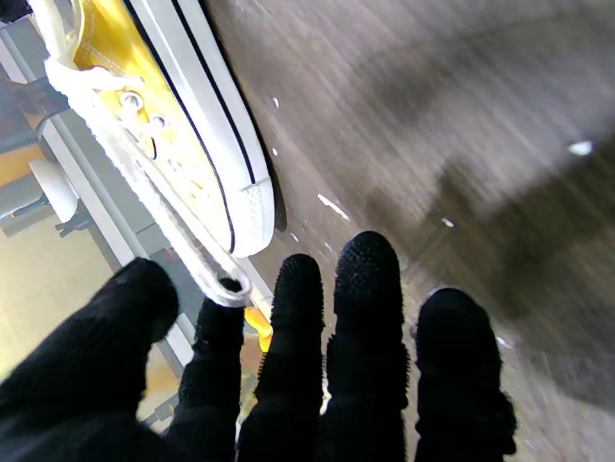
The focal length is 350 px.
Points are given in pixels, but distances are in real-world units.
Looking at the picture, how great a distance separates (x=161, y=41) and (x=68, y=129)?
59.9 centimetres

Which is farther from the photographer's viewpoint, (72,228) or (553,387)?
(72,228)

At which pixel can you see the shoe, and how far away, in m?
(196, 135), 0.190 m

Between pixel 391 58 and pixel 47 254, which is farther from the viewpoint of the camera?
pixel 47 254

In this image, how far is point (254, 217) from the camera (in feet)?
0.766

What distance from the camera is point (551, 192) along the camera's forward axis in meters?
0.083

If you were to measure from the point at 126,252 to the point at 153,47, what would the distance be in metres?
0.468

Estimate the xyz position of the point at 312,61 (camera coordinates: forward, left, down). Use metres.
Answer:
(0.129, -0.001, -0.060)

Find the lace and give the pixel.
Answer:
[152, 192]

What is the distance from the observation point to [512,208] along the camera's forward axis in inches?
3.73

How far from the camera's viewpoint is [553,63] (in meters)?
0.069

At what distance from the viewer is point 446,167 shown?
0.345 feet

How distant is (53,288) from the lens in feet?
1.701

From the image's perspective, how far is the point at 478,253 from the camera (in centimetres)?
11.4

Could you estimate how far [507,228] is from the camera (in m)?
0.100

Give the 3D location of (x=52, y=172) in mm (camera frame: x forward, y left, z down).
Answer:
(583, 448, -103)

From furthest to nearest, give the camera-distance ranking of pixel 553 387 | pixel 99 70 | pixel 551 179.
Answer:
pixel 99 70 → pixel 553 387 → pixel 551 179

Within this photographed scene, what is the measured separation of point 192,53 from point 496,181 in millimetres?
148

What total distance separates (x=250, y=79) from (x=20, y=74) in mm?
752
